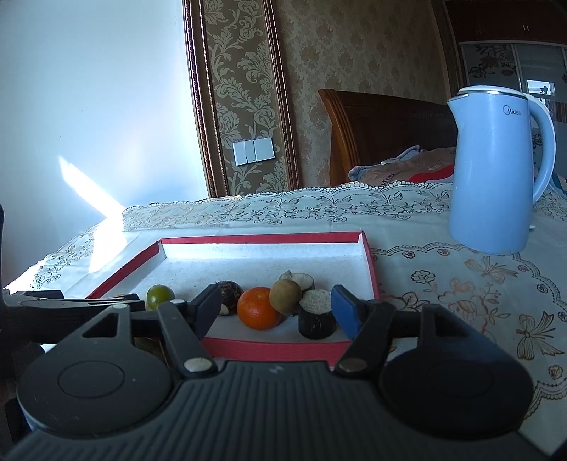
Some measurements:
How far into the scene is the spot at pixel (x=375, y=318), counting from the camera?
7.7 cm
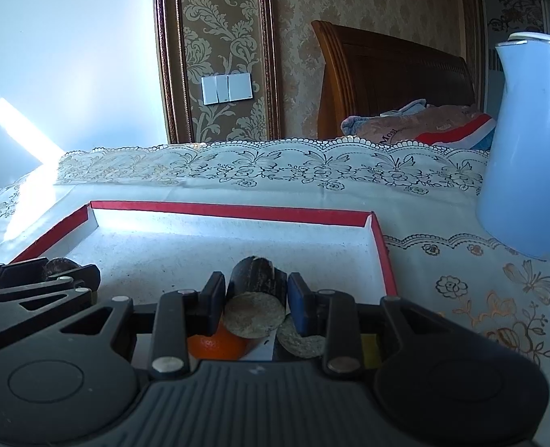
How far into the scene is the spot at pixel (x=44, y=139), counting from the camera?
67.9 cm
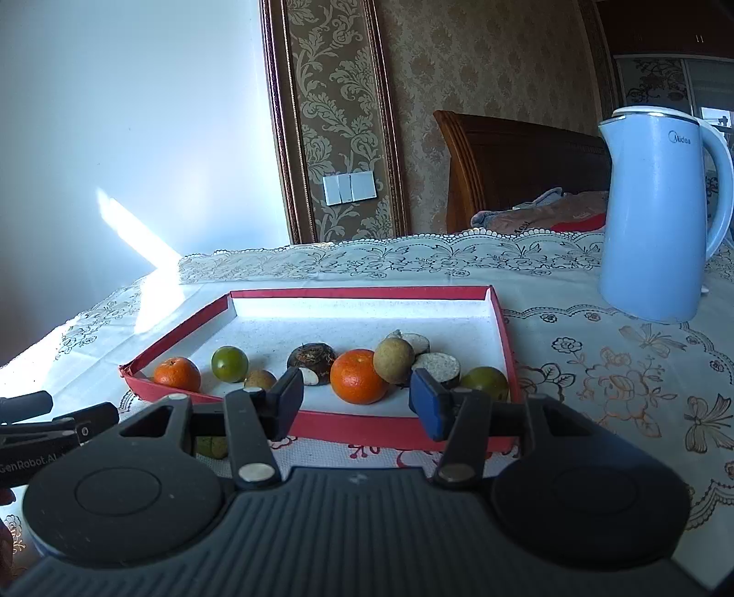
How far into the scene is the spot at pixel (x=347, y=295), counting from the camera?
37.8 cm
